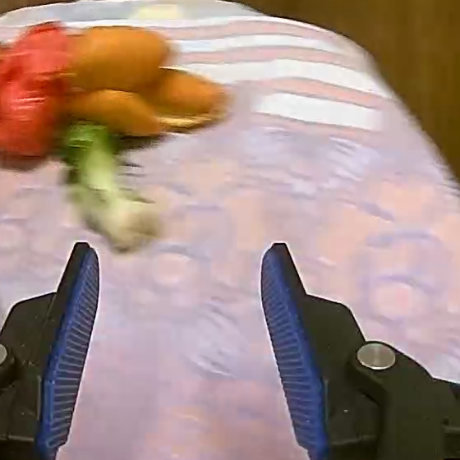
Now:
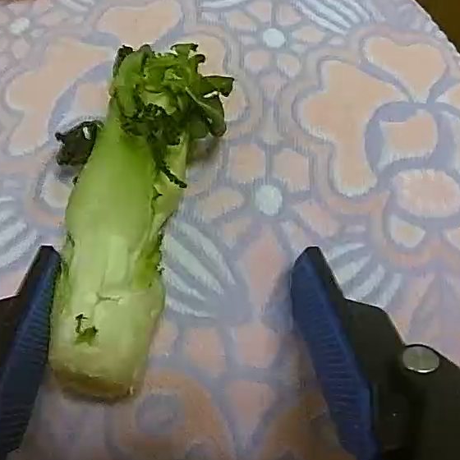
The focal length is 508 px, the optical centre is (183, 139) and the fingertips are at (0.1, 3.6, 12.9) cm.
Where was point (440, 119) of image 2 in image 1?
[420, 245]
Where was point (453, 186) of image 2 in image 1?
[421, 295]
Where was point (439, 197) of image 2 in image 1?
[407, 304]
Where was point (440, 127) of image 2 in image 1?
[419, 251]
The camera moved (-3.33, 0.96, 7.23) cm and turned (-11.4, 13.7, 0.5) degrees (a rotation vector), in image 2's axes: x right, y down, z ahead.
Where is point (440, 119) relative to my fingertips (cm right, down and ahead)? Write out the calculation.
Match in image 1: (420, 245)
Lens distortion: large, but it mostly cancels out here
With the camera's turn undone = (420, 245) rotated by (11.4, -13.7, -0.5) degrees = (282, 137)
Parallax in x = 282 - 440 = -158 px
Pixels from centre = 282 - 183 = 99 px
Depth = (focal length · move right - pixels from centre · move ahead) / parallax = (508 · (-3.33) - 99 · 7.23) / (-158) = (-1691.64 - 715.77) / (-158) = -2407.41 / (-158) = 15.2 cm
Right of the camera ≈ 8.4 cm
Down from the camera ≈ -0.7 cm
Offset = (right, down, depth) - fingertips = (8.4, -0.7, 15.2) - (0.1, 3.6, 12.9) = (8.3, -4.3, 2.3) cm
Between the fingers? no
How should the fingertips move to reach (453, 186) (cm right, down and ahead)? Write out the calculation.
Match in image 1: (421, 295)
Lens distortion: large, but it mostly cancels out here
With the camera's turn undone = (421, 295) rotated by (11.4, -13.7, -0.5) degrees = (280, 180)
Parallax in x = 280 - 453 = -173 px
Pixels from centre = 280 - 183 = 97 px
Depth = (focal length · move right - pixels from centre · move ahead) / parallax = (508 · (-3.33) - 97 · 7.23) / (-173) = (-1691.64 - 701.31) / (-173) = -2392.95 / (-173) = 13.8 cm
Right of the camera ≈ 8.2 cm
Down from the camera ≈ 1.4 cm
Offset = (right, down, depth) - fingertips = (8.2, 1.4, 13.8) - (0.1, 3.6, 12.9) = (8.1, -2.2, 0.9) cm
Between the fingers? no
